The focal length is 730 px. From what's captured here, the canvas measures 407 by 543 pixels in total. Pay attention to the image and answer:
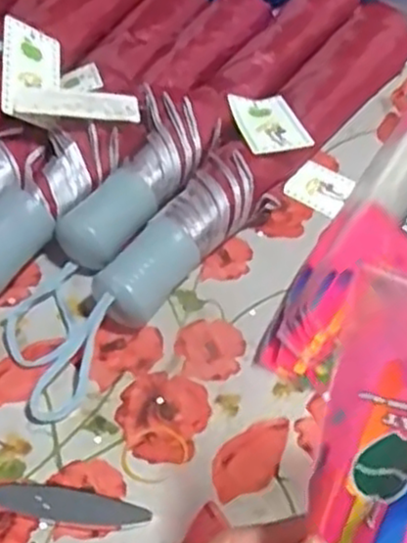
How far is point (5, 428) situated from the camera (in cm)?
37.7

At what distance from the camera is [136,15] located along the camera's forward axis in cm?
57.7

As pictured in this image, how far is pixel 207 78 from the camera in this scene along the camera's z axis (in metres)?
0.534

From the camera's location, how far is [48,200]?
0.441 meters

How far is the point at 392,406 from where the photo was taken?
0.205 m

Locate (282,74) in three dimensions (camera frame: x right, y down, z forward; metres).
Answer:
(0.058, -0.143, 0.535)

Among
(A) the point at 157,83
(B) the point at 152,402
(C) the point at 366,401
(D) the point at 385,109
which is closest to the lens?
(C) the point at 366,401

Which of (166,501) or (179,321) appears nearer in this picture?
(166,501)

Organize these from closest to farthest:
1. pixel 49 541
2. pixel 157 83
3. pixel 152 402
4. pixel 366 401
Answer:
pixel 366 401, pixel 49 541, pixel 152 402, pixel 157 83

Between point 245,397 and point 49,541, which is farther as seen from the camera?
point 245,397

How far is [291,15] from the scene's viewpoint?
0.580 metres

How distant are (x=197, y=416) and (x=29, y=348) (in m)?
0.103

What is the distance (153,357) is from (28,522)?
0.109 meters

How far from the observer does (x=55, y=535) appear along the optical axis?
1.107 ft

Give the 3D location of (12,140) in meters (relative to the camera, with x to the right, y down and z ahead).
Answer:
(-0.119, -0.082, 0.470)

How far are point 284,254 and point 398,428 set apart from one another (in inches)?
10.34

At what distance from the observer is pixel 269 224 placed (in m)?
0.473

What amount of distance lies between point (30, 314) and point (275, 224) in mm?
164

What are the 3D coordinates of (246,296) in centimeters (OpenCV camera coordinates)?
(2.6, 1.5, 43.7)

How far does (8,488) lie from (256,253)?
20.2cm

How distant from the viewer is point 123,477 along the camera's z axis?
1.166ft

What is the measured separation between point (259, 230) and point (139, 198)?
0.080 m

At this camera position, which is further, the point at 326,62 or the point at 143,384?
the point at 326,62
